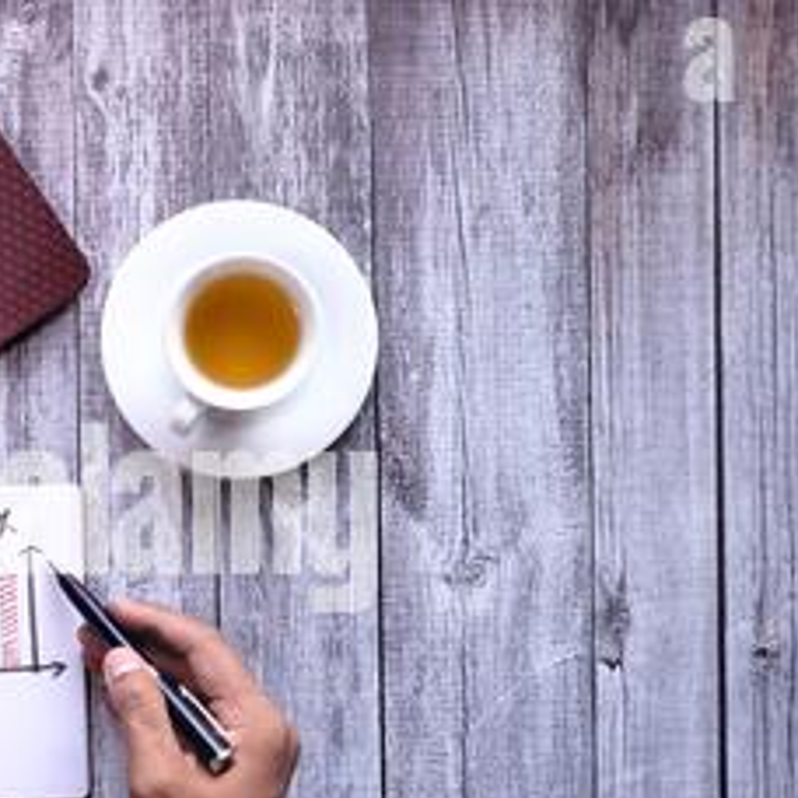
### Looking at this photo, what's the depth of the white teacup @ <222, 393>?
1029 mm

### Say the depth of point <446, 523>.
1097 mm

### Report the point-to-point distance between the black pen @ <166, 684> and the white teacup @ <222, 393>.
146 mm

### Any idea how far point <446, 523> is from the saucer @ <288, 414>?
104 mm

### At what distance from the camera does the black pen @ <166, 684> appear?
1066 mm

### What is the distance between the camera and the saucer @ <288, 414>?
1057 mm

### What's the depth of point <477, 691> in this frame?
1099 mm

